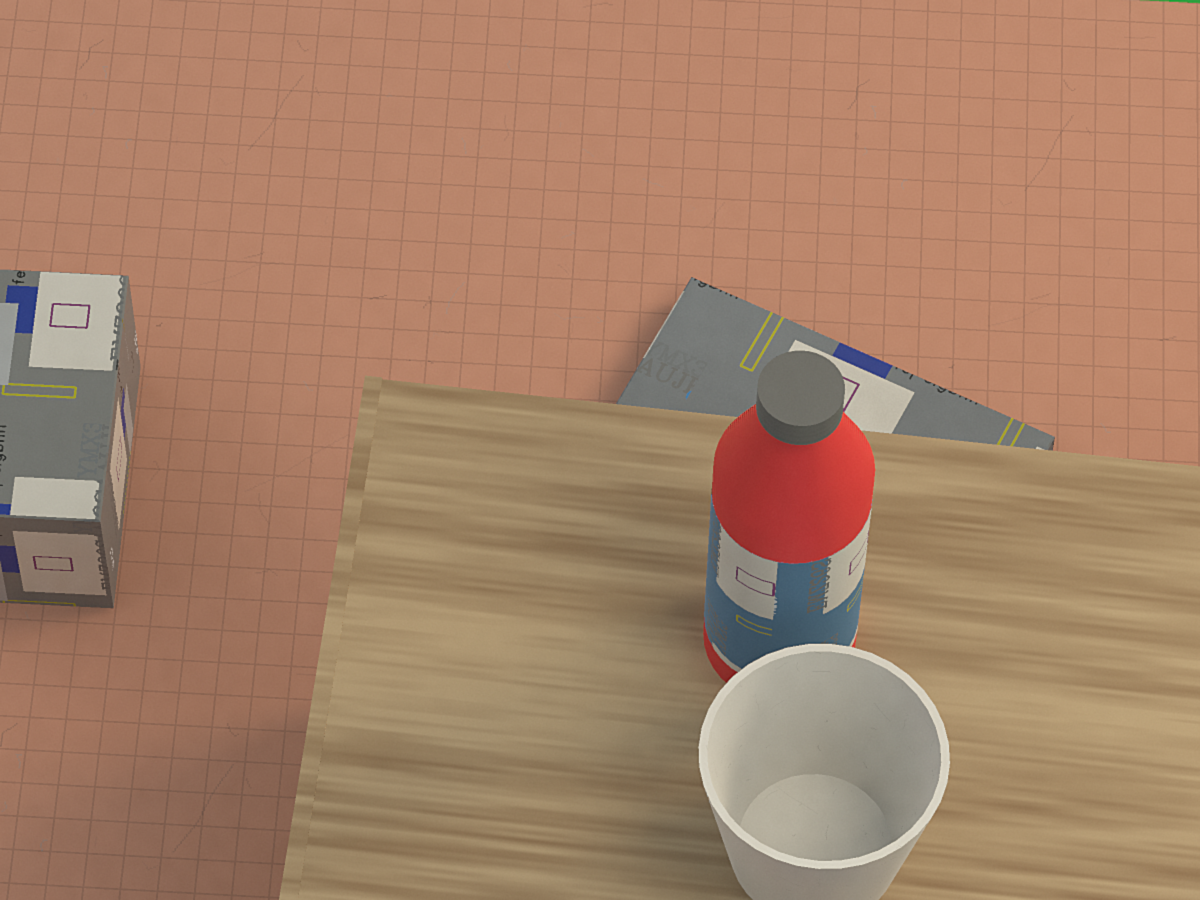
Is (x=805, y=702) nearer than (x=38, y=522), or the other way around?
(x=805, y=702)

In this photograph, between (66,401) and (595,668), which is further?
(66,401)

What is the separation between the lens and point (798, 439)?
5.699 feet

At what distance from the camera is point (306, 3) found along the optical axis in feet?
7.714

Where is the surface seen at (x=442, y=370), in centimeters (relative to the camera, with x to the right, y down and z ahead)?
(-7.0, -3.5, 225.3)

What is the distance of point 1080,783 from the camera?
186.3 cm

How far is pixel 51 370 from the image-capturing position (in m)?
2.161

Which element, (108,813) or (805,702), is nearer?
(805,702)

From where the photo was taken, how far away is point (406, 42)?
2341 millimetres

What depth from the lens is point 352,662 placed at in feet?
6.185

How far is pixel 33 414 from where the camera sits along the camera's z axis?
2.150 meters

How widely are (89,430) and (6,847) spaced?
17.8cm

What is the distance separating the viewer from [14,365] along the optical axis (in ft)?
7.092

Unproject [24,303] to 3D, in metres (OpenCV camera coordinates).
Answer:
(-0.246, -0.063, 2.177)

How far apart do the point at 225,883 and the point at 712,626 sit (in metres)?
0.351

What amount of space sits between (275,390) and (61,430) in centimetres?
13.3

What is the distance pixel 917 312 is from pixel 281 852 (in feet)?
1.258
